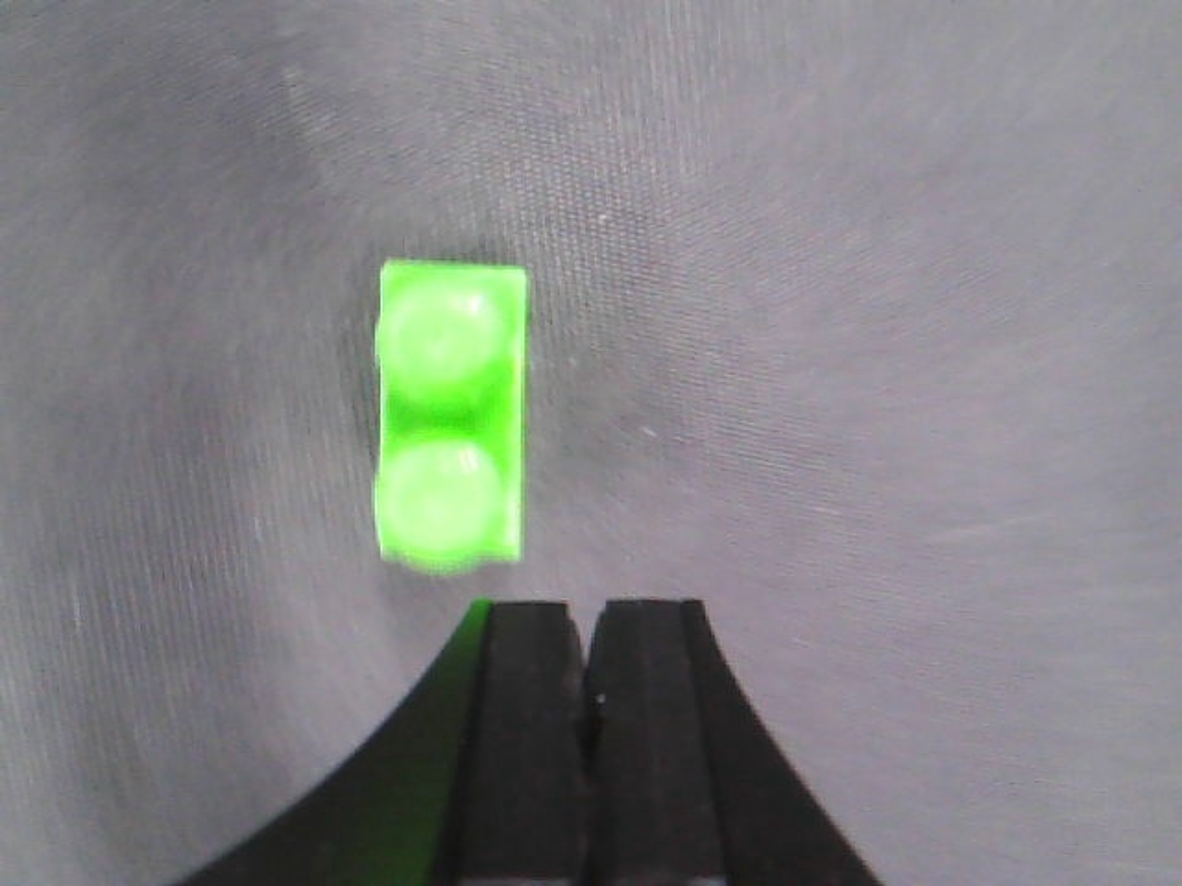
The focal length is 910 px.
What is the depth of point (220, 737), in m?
0.231
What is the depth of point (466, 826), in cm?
7.3
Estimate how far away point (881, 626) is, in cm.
23.7
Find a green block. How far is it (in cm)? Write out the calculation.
Position in the image: (453, 318)
Edges: (381, 415), (523, 418)
Size in pixels = √((523 - 381)² + (418 - 415)²) = 142 px
Actual size ≈ 3.2 cm
Distance = focal length · actual size / size in pixels = 910 · 3.2 / 142 = 20.5 cm
